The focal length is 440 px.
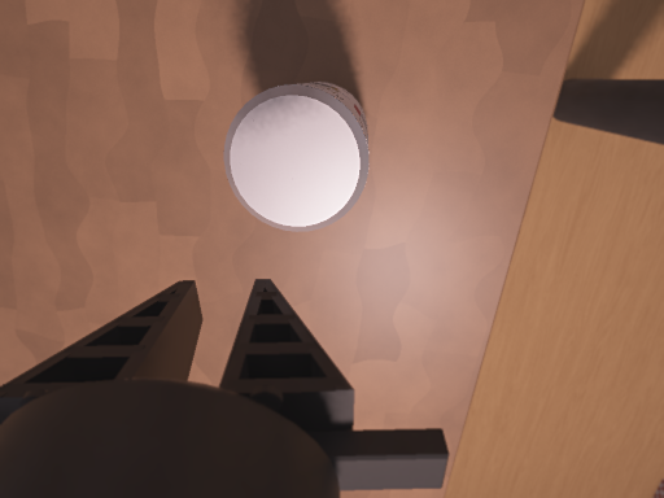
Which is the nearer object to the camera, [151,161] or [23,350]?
[151,161]

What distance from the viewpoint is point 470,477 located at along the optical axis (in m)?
1.360

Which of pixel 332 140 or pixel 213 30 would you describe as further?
pixel 213 30

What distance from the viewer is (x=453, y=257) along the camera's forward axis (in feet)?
1.105

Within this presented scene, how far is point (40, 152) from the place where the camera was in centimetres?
33.0

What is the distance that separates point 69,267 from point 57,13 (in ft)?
0.616

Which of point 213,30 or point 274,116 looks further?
point 213,30

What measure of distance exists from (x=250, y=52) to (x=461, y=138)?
153mm

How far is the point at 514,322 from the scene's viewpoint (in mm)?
1159

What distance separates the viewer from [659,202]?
3.356ft

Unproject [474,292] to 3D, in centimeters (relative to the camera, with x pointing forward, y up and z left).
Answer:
(34.6, -3.4, -11.1)

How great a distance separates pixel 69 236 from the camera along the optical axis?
0.353m

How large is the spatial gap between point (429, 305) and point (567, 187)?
0.839 metres

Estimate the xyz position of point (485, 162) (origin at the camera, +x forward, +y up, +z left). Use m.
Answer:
(0.310, 0.060, -0.107)

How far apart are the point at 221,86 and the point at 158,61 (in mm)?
44

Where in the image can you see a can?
(298, 154)

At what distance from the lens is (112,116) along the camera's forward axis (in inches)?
12.45

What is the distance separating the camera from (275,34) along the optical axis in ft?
0.951
